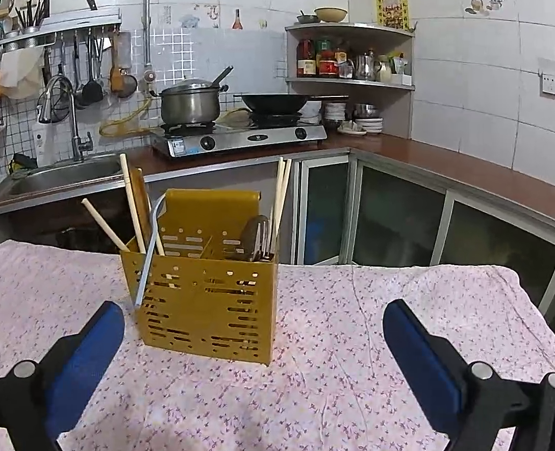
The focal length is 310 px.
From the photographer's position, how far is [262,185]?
4.182 feet

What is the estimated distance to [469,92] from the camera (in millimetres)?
1277

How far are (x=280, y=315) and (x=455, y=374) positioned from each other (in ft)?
1.083

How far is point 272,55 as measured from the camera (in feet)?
5.264

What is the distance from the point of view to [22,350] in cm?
27.0

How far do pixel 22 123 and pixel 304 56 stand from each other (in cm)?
152.7

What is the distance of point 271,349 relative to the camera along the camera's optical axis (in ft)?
1.015

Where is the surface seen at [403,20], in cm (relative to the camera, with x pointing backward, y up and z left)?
(-144.2, 116.9, -76.0)

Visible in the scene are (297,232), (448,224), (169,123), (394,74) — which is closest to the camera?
(448,224)

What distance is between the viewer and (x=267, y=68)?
1620 millimetres

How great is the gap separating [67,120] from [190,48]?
0.694 meters

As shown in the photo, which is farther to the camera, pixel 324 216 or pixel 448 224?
pixel 324 216

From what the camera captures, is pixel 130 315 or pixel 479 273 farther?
pixel 479 273

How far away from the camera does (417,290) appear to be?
1.403 ft

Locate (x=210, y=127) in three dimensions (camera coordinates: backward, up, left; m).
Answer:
(-1.186, 0.388, 0.261)

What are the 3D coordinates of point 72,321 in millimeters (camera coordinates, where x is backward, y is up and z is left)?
(-331, -128, 261)

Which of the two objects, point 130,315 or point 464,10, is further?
point 464,10

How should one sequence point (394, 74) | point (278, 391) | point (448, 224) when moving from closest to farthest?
point (278, 391) → point (448, 224) → point (394, 74)

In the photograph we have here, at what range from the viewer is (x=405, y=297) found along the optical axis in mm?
414

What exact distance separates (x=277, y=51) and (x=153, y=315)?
5.587 ft

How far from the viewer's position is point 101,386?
259 mm

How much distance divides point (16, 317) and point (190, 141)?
853 mm

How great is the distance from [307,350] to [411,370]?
263mm
